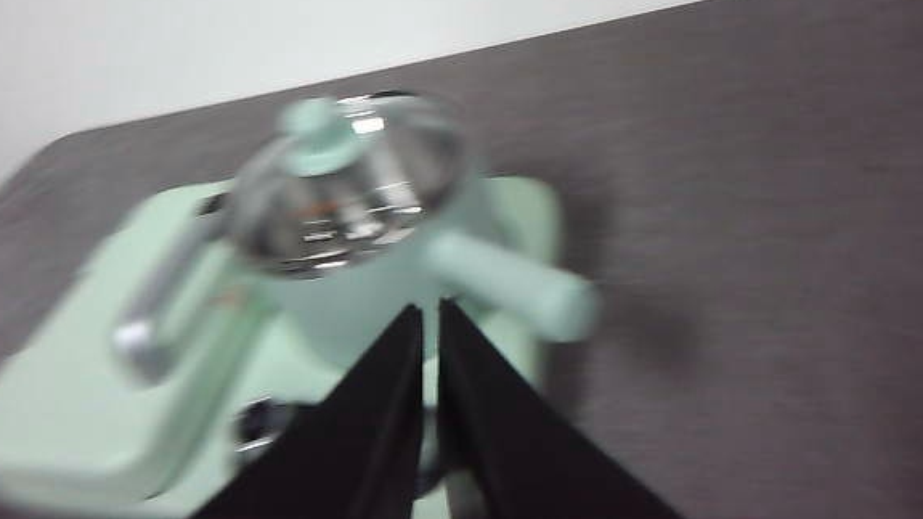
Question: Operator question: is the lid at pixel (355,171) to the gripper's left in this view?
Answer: yes

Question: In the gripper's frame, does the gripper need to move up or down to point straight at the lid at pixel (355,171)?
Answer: down

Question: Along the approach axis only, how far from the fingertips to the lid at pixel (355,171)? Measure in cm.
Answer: 27.4 cm

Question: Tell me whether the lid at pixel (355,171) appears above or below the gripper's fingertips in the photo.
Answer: above

